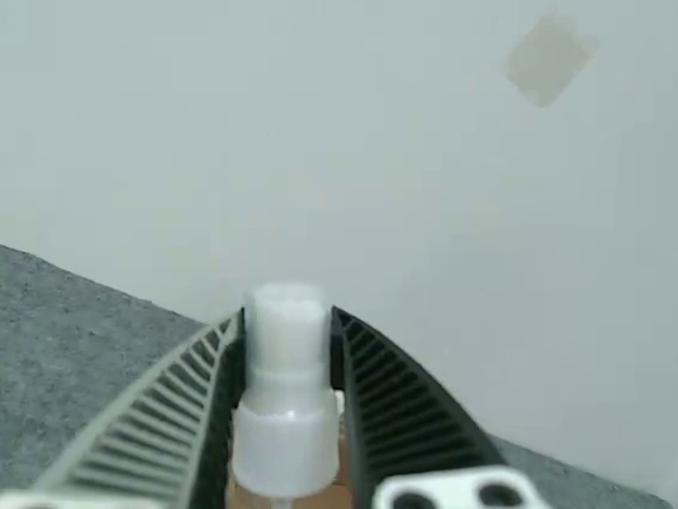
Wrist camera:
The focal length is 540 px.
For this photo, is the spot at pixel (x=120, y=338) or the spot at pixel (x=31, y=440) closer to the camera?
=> The closer one is the spot at pixel (x=31, y=440).
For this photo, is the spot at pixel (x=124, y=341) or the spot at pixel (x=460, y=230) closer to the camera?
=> The closer one is the spot at pixel (x=124, y=341).
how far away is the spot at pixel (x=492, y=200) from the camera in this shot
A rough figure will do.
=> I'd say 50 cm.
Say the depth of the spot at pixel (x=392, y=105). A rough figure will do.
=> That's 46 cm.
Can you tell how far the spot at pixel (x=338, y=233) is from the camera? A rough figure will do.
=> The spot at pixel (x=338, y=233) sits about 51 cm away.
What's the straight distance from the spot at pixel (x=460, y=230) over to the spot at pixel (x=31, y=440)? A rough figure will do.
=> 38 cm
